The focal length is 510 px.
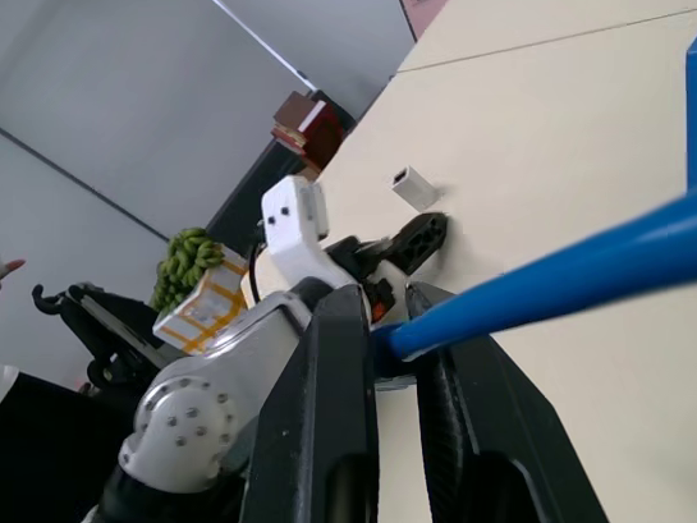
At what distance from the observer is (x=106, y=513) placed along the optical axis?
0.263m

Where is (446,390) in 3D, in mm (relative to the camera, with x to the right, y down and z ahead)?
(13, 17, 69)

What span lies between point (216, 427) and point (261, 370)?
0.036 m

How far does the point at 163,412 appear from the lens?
25.1cm

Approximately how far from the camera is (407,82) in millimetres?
672

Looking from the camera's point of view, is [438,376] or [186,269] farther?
[186,269]

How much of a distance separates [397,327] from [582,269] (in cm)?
3.9

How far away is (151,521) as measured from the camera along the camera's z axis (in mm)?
258

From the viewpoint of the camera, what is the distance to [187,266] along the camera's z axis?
1.421 metres

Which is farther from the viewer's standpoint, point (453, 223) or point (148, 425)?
point (453, 223)

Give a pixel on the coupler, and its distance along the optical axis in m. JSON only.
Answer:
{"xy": [413, 186], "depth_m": 0.438}

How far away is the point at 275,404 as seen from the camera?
67 millimetres

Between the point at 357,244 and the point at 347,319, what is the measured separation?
27.8 cm

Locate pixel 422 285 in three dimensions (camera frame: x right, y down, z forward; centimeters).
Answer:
(1.4, 0.5, 9.8)

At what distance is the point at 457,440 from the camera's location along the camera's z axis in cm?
6.3

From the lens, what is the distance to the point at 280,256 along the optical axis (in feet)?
1.029

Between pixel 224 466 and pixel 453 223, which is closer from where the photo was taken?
pixel 224 466
